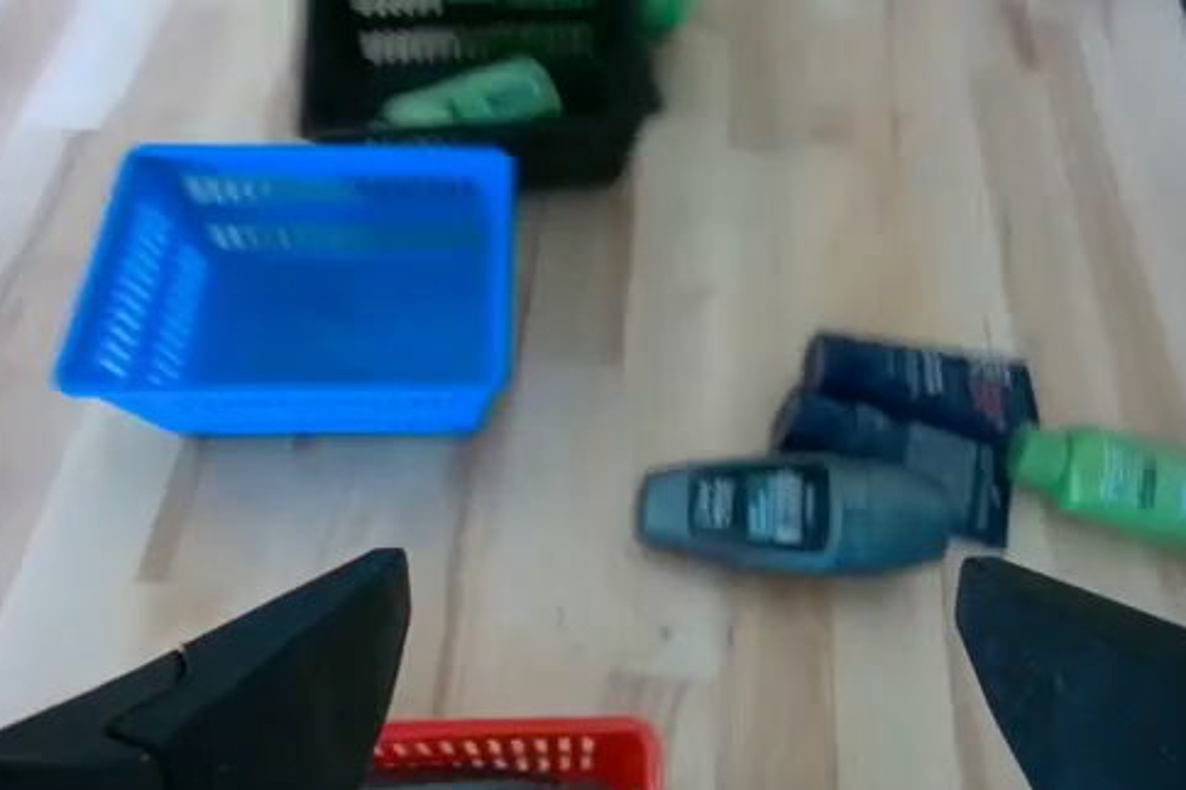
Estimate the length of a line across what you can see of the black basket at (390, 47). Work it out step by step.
True size: about 16.4 cm
Edge pixels: (304, 94), (656, 94)
Size in the image = 656 - 304 = 352 px
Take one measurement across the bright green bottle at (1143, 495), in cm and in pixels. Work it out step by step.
True size: about 3.7 cm
Edge pixels: (1133, 533), (1158, 446)
Size in the image = sqrt((1158 - 1133)^2 + (533 - 446)^2) = 91 px
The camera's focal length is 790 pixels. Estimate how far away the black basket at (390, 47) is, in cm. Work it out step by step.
Depth = focal length * true size / size in the image = 790 * 16.4 / 352 = 36.8 cm
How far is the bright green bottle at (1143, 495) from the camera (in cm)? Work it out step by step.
Depth = focal length * true size / size in the image = 790 * 3.7 / 91 = 32.1 cm
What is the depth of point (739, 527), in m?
0.293
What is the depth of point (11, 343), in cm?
35.1
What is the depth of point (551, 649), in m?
0.301
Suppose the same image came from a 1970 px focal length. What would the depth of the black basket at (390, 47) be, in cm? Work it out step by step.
Depth = focal length * true size / size in the image = 1970 * 16.4 / 352 = 91.8 cm
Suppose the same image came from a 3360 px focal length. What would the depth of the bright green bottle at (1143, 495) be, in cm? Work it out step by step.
Depth = focal length * true size / size in the image = 3360 * 3.7 / 91 = 136.6 cm
